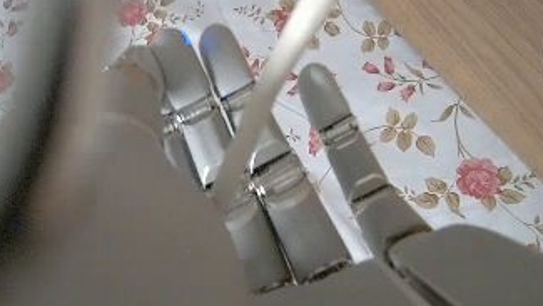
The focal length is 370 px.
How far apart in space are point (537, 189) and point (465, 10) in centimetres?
19.6

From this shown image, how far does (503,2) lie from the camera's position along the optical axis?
1.262 ft

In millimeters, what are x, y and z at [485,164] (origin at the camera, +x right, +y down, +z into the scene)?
(238, 15, 460)

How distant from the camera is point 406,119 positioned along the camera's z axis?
1.580ft

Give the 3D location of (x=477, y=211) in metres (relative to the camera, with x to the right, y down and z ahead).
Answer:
(0.221, 0.062, 0.438)

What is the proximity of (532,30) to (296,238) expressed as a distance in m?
0.36

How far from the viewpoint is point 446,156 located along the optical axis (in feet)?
1.52

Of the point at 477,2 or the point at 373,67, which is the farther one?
the point at 373,67

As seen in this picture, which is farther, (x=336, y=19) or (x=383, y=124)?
(x=336, y=19)

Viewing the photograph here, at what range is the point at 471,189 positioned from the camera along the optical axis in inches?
17.61

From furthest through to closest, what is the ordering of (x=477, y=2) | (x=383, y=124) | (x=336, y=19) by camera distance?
(x=336, y=19) > (x=383, y=124) > (x=477, y=2)

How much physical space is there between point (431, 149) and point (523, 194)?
0.10 m

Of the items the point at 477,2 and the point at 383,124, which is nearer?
the point at 477,2

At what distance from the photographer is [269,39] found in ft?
1.75

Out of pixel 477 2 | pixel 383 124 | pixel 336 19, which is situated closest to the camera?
pixel 477 2

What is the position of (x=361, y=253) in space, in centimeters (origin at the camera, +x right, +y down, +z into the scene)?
(9.7, 10.3, 41.8)

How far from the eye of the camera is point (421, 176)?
17.87 inches

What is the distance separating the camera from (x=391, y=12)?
0.51m

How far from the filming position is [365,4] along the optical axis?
544 mm

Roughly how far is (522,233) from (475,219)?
4.7cm

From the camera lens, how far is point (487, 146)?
1.538 feet

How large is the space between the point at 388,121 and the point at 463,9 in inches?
4.92

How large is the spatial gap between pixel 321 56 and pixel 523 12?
21.2cm
